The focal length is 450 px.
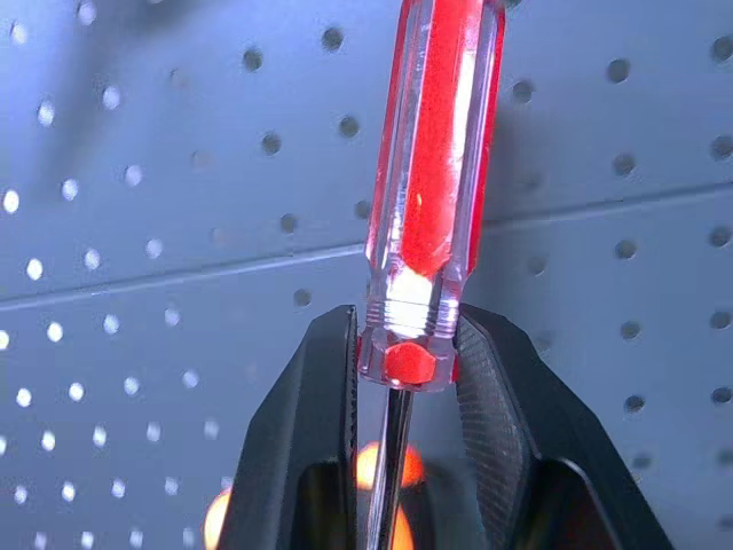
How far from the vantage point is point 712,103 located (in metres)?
0.12

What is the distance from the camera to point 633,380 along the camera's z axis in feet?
0.46

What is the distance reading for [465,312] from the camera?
9.3 cm

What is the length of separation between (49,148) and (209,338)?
0.285 ft

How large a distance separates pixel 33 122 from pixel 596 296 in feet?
0.64

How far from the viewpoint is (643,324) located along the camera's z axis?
0.14m

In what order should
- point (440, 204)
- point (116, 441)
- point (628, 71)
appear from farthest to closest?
point (116, 441) → point (628, 71) → point (440, 204)

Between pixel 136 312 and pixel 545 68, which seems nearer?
pixel 545 68

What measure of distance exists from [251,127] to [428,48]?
0.07 m

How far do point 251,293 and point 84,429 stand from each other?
3.56 inches

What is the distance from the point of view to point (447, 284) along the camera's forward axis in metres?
0.09

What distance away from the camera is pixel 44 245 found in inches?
6.41

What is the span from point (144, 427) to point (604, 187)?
0.577 ft

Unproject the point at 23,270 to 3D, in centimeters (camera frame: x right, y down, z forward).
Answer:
(-12.8, -0.3, 16.7)

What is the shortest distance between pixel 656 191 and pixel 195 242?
143 mm

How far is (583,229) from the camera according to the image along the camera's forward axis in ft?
0.43

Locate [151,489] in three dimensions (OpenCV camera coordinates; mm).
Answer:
(-82, 81, 171)

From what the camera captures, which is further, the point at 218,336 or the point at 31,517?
the point at 31,517

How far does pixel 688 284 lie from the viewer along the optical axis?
5.14 inches

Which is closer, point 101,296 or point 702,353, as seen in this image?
point 702,353

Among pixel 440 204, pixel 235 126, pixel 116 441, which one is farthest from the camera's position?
pixel 116 441

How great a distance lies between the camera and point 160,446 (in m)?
0.17

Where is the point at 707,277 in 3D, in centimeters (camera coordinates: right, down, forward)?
(9.9, 0.0, 12.9)
